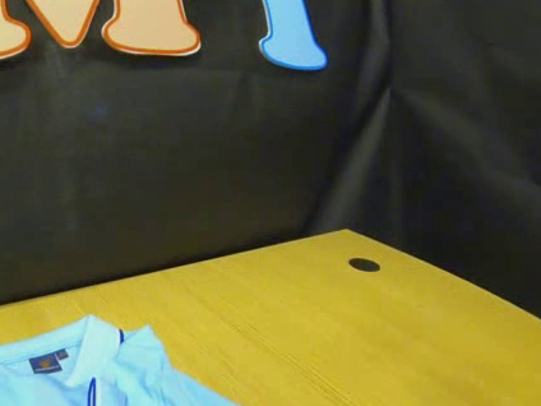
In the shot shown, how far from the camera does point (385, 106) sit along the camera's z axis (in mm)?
810

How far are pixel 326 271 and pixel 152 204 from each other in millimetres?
267

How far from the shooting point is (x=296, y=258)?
0.621m

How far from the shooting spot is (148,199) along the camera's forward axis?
0.489 m

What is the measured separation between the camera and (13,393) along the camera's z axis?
9.59 inches

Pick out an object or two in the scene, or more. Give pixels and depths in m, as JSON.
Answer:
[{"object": "wooden table", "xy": [402, 359], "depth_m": 0.393}]

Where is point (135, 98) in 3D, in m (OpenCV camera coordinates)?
(-0.144, -0.142, 0.449)

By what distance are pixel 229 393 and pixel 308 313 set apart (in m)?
0.173

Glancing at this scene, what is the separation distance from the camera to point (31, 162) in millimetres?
377

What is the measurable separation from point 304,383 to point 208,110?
37.9cm

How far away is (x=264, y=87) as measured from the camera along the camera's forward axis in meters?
0.571

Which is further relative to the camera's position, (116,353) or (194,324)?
(194,324)

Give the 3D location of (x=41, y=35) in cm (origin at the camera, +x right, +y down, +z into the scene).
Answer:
(-21.3, -21.9, 35.8)

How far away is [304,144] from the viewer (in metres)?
0.651

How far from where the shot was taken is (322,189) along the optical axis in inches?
28.00

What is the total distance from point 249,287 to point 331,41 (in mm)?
488

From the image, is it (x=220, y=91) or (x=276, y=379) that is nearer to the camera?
(x=276, y=379)
